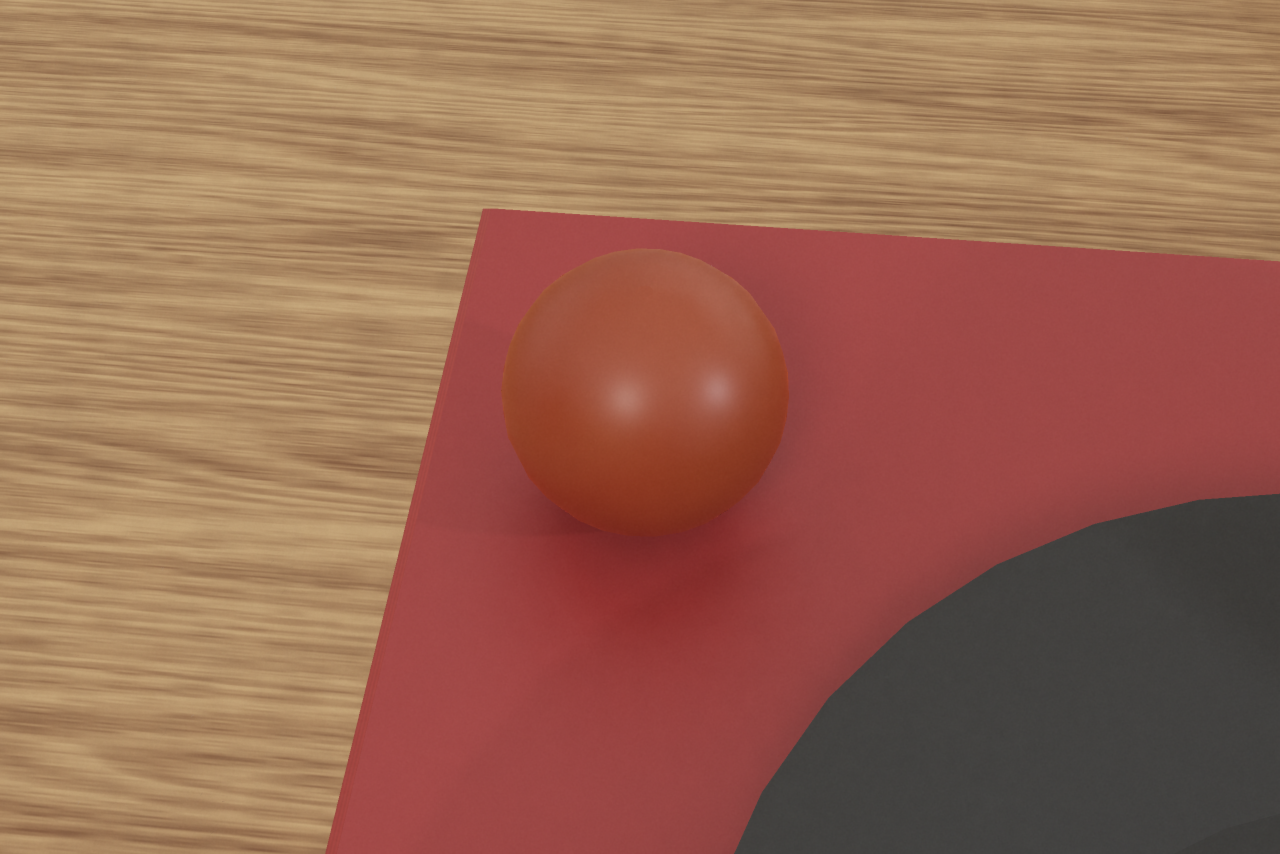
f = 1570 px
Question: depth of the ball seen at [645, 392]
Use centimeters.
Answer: 19.8 centimetres

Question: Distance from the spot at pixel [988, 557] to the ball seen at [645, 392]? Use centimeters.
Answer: 6.0 centimetres

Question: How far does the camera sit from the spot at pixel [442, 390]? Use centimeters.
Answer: 24.6 centimetres

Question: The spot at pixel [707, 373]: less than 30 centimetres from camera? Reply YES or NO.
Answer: YES

